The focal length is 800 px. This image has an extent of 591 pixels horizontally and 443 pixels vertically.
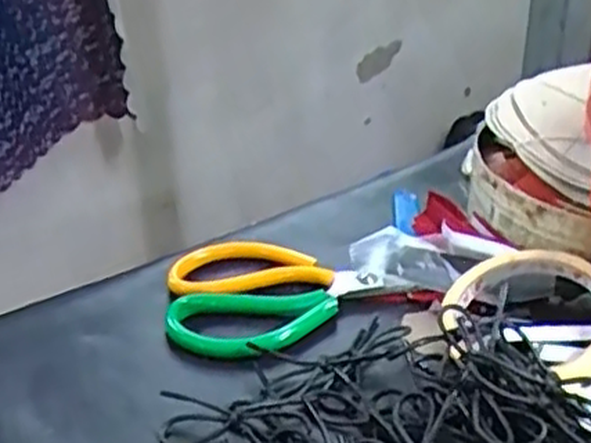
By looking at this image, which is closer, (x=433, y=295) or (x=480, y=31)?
(x=433, y=295)

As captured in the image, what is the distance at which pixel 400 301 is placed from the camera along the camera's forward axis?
0.48 meters

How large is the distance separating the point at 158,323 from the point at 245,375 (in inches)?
2.61

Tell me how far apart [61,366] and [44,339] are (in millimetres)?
27

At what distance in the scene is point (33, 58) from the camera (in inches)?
46.69

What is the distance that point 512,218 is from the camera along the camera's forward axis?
19.44 inches

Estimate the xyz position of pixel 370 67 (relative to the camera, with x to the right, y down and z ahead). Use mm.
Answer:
(152, -315, 1641)

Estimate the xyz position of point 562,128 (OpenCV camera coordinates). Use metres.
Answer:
(0.173, -0.060, 0.524)

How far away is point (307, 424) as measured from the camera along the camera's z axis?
0.39 meters

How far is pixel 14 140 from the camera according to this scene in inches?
47.38

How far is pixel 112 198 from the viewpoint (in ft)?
4.13

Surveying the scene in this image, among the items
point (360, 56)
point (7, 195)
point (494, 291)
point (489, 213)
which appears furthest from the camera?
point (360, 56)

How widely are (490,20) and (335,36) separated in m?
0.45

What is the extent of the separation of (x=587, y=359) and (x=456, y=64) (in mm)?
1454

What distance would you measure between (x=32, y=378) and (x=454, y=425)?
0.22m

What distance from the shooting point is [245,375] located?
433mm

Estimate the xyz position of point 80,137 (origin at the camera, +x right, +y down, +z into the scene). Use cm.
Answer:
(-34.2, -13.4, 127.0)

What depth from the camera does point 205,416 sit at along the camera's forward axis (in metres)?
0.40

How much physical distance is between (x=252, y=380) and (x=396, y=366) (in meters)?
0.08

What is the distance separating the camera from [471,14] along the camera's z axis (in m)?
1.74

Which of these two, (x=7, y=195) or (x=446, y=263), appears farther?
(x=7, y=195)

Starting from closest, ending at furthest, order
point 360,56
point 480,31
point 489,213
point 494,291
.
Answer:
point 494,291 → point 489,213 → point 360,56 → point 480,31

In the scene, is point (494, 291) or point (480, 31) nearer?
point (494, 291)
